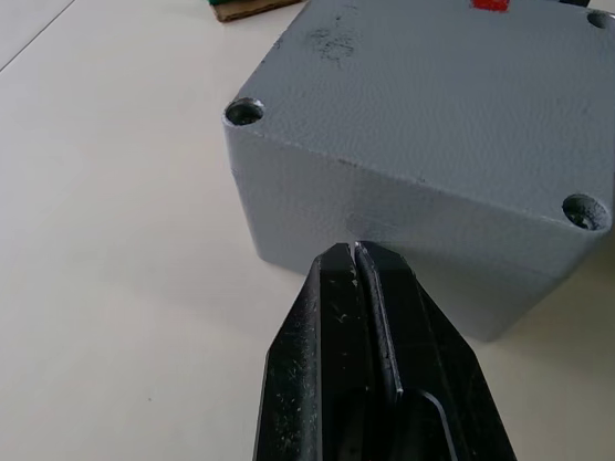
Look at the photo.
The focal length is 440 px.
Is the surface at x=433, y=96 nearer the camera than the surface at x=66, y=45, or is it the reverse? the surface at x=433, y=96
Measured from the camera, is the surface at x=275, y=206 farther than the surface at x=556, y=207? Answer yes or no. yes
The surface at x=565, y=61 — depth? (in millimeters) 99mm
Please tell me the depth of the surface at x=415, y=94 as seen from the camera. (in millimeters) 93mm
If I drew a straight line from the surface at x=510, y=341 to the surface at x=275, y=206, how long would it be? (in millimeters) 72mm
Can you tell how far the surface at x=510, y=341 is from the camera? (in millimeters) 116mm
Distance from the surface at x=433, y=96 to the surface at x=66, y=45? (in millimeters) 177mm
Let me check the distance from the surface at x=565, y=61 to the surface at x=415, y=94. (in millimeters) 39mm
